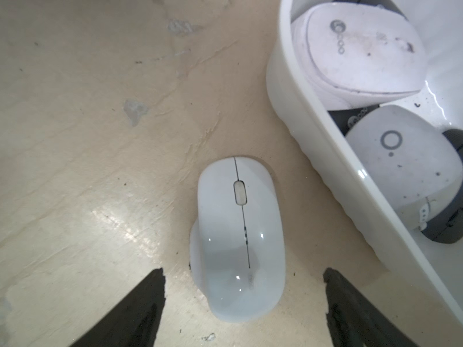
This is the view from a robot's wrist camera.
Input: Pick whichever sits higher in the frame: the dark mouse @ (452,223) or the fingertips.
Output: The dark mouse @ (452,223).
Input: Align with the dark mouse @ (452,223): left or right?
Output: Right.
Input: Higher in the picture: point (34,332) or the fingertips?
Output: The fingertips.
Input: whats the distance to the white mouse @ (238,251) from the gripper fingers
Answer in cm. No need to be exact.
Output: 3 centimeters.
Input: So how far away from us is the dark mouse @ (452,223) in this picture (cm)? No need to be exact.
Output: 17 centimeters.
